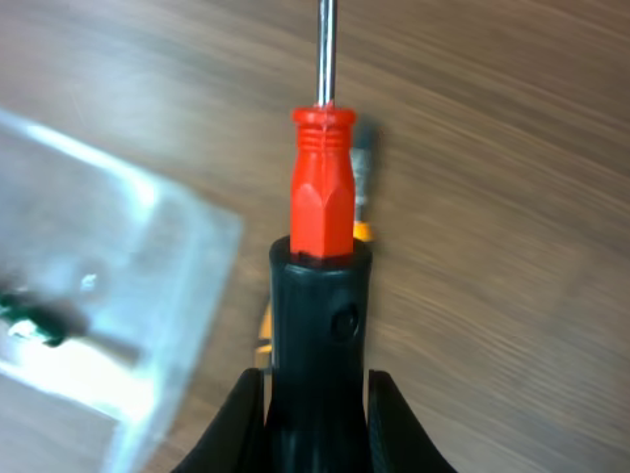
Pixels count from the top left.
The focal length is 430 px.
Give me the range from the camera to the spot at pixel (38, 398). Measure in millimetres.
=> Approximately 291 millimetres.
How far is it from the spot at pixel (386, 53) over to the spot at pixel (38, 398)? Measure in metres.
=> roughly 0.32 metres
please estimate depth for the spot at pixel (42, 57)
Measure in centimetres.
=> Roughly 28 centimetres from the viewpoint.
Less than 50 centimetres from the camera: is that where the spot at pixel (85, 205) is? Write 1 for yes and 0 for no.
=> 1
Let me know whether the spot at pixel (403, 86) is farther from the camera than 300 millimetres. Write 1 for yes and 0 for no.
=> 0
